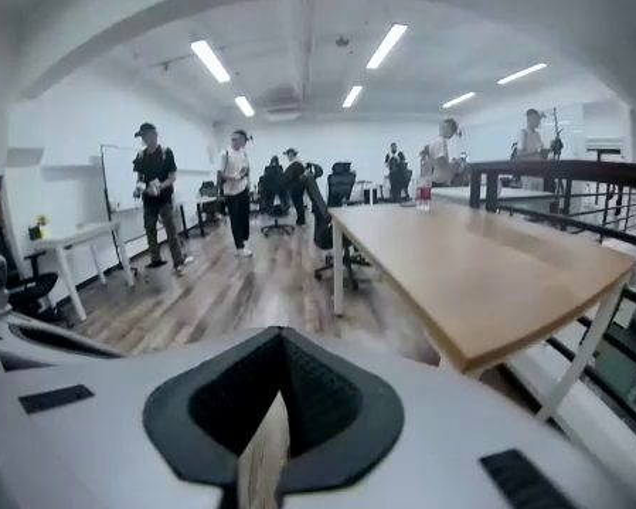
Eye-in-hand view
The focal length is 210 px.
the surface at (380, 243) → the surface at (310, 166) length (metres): 1.45
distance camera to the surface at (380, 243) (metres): 0.68
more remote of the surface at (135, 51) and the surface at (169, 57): surface at (169, 57)
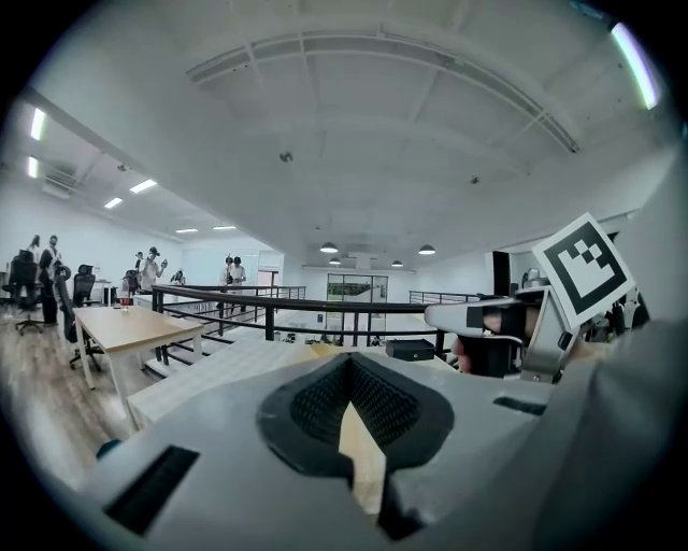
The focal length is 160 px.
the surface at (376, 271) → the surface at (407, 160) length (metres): 5.55
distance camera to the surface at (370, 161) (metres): 2.92
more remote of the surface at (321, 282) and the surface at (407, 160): surface at (321, 282)
